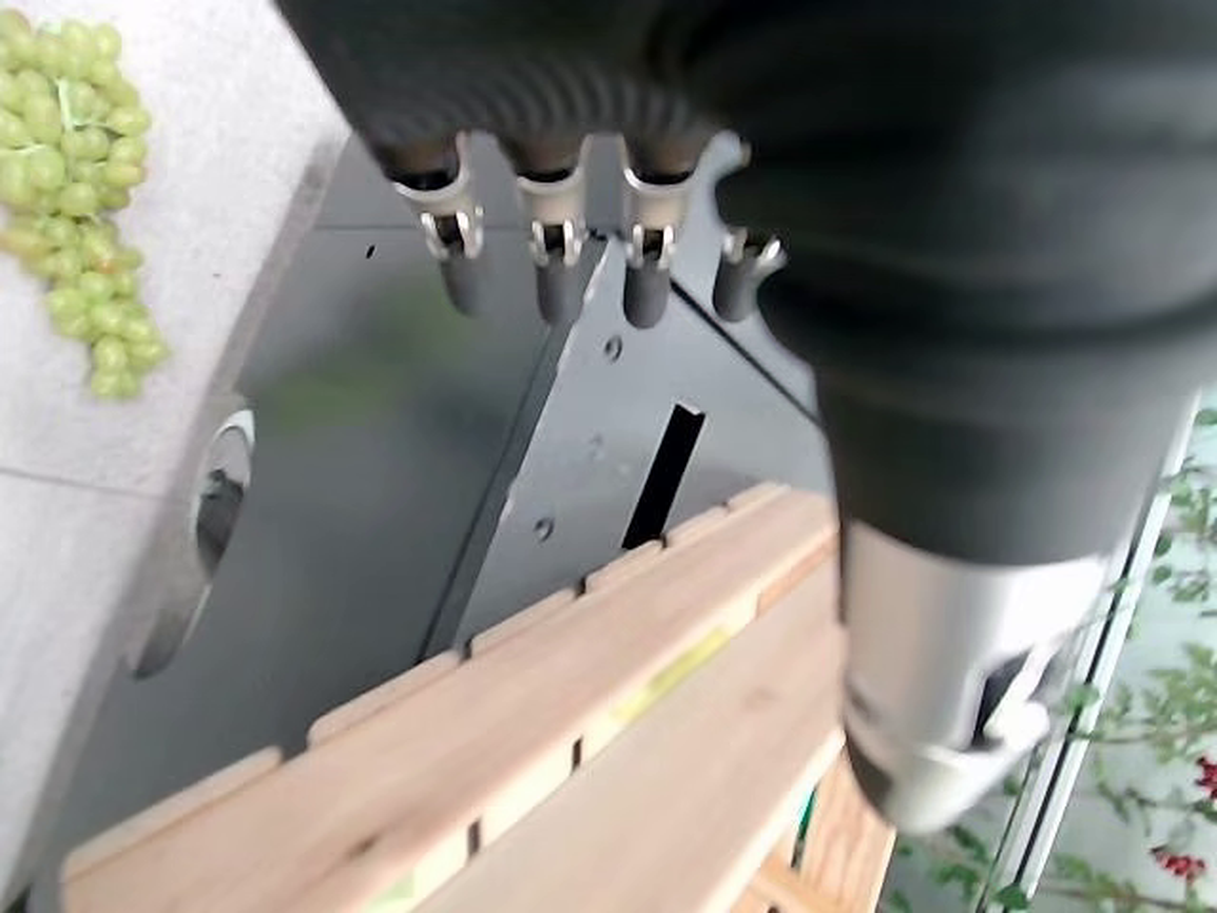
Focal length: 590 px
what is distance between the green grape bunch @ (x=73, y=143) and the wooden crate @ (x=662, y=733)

540 millimeters

